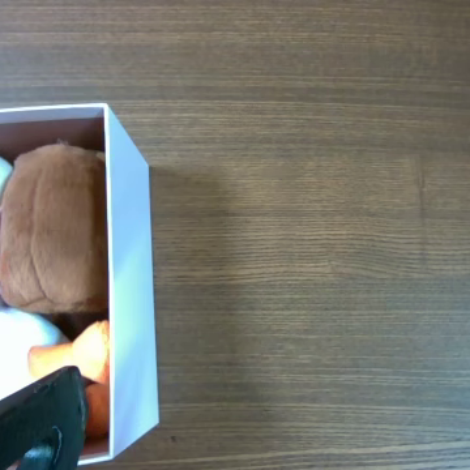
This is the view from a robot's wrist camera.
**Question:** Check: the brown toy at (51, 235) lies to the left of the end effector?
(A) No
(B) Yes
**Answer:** B

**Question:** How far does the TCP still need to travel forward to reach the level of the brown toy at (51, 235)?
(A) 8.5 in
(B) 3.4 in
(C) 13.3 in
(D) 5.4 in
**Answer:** D

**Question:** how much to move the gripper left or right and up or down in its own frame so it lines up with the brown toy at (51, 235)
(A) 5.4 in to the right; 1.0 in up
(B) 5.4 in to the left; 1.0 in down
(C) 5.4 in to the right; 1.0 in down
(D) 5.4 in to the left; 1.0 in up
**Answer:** B

